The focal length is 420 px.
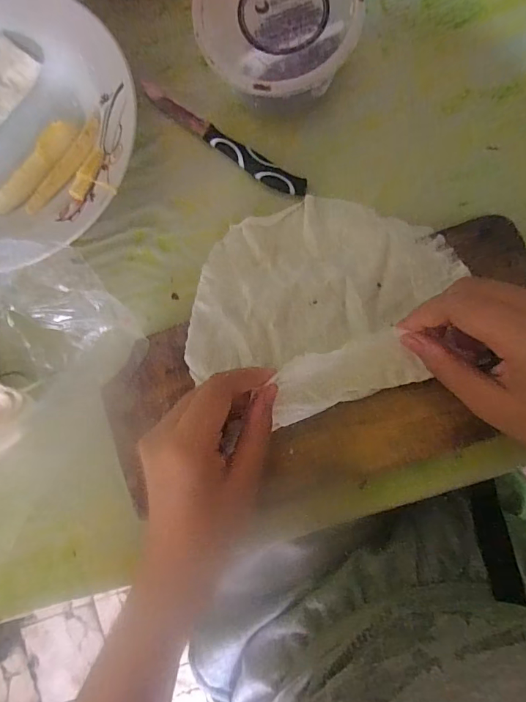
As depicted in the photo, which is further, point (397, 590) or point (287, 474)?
point (397, 590)

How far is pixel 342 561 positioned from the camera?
375 millimetres

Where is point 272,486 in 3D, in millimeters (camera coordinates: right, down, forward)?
(6, 88, 269)

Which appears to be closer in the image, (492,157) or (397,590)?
(492,157)

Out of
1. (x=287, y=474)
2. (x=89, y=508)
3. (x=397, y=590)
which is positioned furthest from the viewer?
(x=397, y=590)

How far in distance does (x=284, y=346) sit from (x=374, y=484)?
0.111 m

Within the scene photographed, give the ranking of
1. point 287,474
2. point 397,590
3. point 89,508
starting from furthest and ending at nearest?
1. point 397,590
2. point 89,508
3. point 287,474

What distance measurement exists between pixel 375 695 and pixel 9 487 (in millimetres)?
270

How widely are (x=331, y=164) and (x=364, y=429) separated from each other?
19.4cm

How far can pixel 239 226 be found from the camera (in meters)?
0.305

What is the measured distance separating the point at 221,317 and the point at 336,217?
110 millimetres

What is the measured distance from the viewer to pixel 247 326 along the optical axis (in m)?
0.281

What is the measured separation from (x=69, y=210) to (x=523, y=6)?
1.178ft

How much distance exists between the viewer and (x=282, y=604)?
38.9cm

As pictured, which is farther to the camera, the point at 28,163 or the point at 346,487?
the point at 28,163

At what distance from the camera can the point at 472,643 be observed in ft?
0.777

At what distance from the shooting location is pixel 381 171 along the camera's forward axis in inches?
11.89

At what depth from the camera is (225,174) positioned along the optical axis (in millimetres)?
311

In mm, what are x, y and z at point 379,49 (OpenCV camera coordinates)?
(87, -226, 312)

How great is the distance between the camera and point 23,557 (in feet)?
0.984

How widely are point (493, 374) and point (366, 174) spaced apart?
16.8 cm

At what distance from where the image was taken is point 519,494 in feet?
1.402

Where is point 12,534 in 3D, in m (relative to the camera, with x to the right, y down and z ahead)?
(-0.181, 0.133, 0.301)
